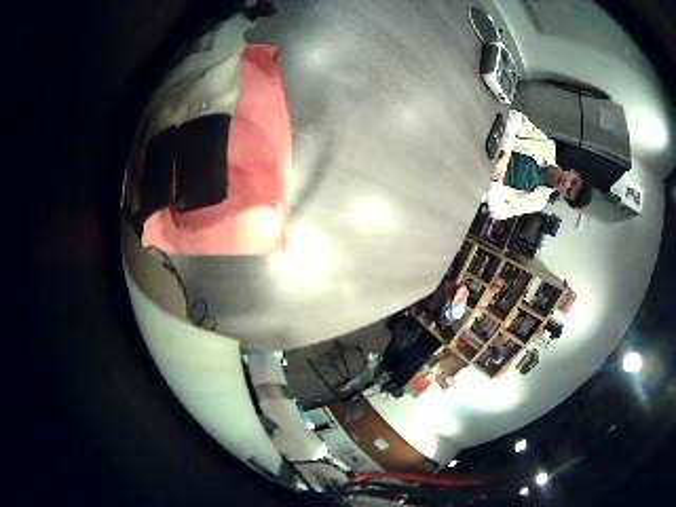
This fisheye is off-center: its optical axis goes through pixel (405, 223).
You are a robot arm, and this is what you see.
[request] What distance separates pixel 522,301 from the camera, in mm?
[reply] 1459 millimeters
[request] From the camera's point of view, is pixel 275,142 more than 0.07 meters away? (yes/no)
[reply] Yes
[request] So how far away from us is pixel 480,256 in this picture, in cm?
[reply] 193.8 centimeters
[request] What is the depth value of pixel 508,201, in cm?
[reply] 88.4 centimeters
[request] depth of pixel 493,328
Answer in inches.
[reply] 62.4 inches
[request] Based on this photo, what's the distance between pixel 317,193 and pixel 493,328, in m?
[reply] 2.288 meters
